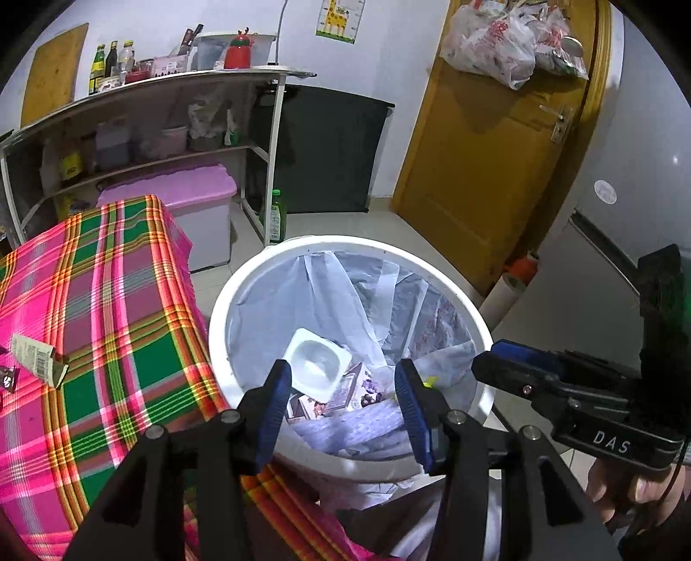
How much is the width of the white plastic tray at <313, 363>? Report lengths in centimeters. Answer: 6.4 centimeters
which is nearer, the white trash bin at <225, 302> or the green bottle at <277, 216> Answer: the white trash bin
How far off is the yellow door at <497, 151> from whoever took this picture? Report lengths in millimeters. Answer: 899 millimeters
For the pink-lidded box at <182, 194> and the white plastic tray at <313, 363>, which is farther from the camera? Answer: the pink-lidded box
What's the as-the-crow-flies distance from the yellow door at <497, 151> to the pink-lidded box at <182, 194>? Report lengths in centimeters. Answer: 125.6 centimeters
